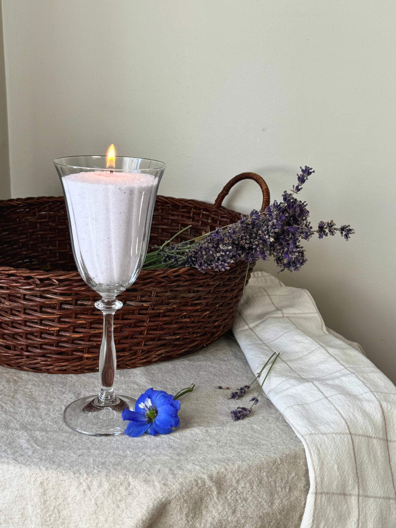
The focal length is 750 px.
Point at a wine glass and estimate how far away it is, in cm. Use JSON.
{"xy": [107, 260], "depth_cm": 51.6}
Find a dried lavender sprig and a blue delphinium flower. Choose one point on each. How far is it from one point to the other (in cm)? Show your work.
Dried lavender sprig: at (255, 400), depth ≈ 59.3 cm
Blue delphinium flower: at (152, 414), depth ≈ 54.4 cm
Gap in the image plane ≈ 7.8 cm
Depth gap = 59.3 − 54.4 = 4.9 cm
Total distance = √(gap in the image plane² + depth gap²) = √(7.8² + 4.9²) = 9.2 cm
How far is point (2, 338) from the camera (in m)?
0.605
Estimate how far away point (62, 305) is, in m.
0.583
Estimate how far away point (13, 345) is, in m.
0.606
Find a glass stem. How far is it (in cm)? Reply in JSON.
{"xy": [108, 351], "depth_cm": 54.6}
